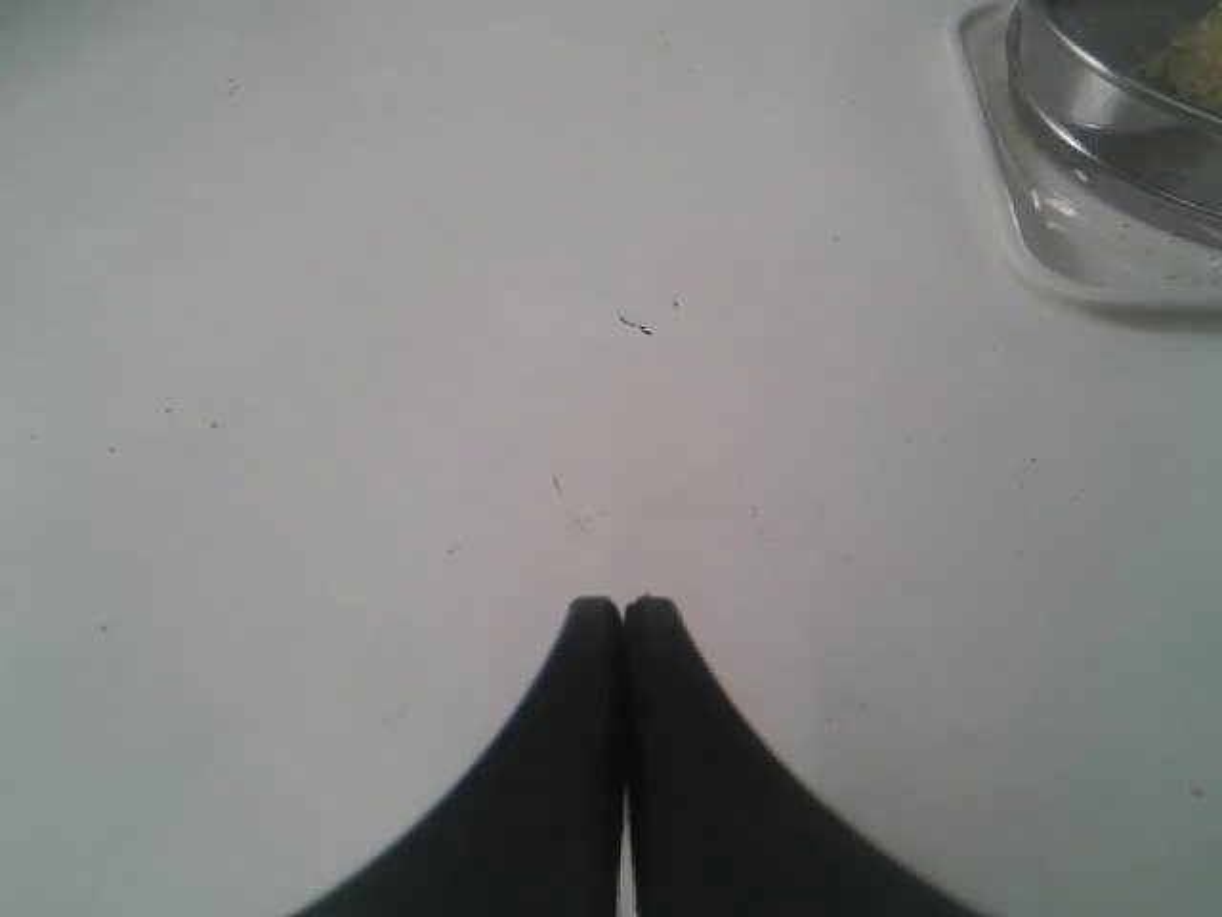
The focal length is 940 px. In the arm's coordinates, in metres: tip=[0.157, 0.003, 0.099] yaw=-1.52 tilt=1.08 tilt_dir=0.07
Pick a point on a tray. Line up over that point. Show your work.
Tray: at (1070, 268)
Going straight down, the gripper lands at: (635, 891)
Offset right in the picture: about 0.147 m
Offset up in the picture: about 0.187 m
Picture right, in the arm's axes = (cos(yaw), sin(yaw)) = (cos(-1.52), sin(-1.52)) = (0.051, -0.999)
Picture up, in the arm's axes = (-sin(yaw), cos(yaw)) = (0.999, 0.051)
Move = offset right * picture right + offset up * picture up = 0.147 * (0.051, -0.999) + 0.187 * (0.999, 0.051) = (0.194, -0.137) m
Target = tip + move = (0.157, 0.003) + (0.194, -0.137) = (0.351, -0.134) m
Length of the move = sqrt(0.194^2 + (-0.137)^2) = 0.237 m
Already lined up (within 0.02 m)? 0.237 >= 0.02, so no
